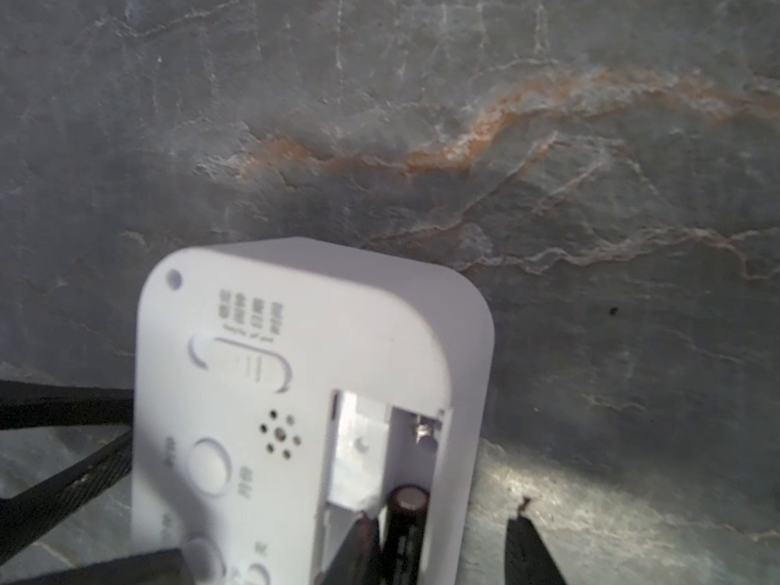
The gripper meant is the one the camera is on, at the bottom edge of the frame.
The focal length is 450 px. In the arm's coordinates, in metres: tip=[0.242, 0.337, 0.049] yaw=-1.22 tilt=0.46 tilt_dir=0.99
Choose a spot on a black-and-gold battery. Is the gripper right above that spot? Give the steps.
Black-and-gold battery: at (406, 507)
Spot straight below the gripper: (441, 548)
Error right in the image ~ -0.006 m
Error up in the image ~ 0.010 m
Image right, in the arm's axes = (cos(yaw), sin(yaw)) = (cos(-1.22), sin(-1.22)) = (0.344, -0.939)
Image up, in the arm's axes = (-sin(yaw), cos(yaw)) = (0.939, 0.344)
Move = error right * image right + error up * image up = -0.006 * (0.344, -0.939) + 0.010 * (0.939, 0.344) = (0.007, 0.009) m
New position = tip + move = (0.242, 0.337) + (0.007, 0.009) = (0.249, 0.346) m
Length of the move = sqrt(0.007**2 + 0.009**2) = 0.011 m
Lined up (within 0.02 m)? 0.011 < 0.02, so yes
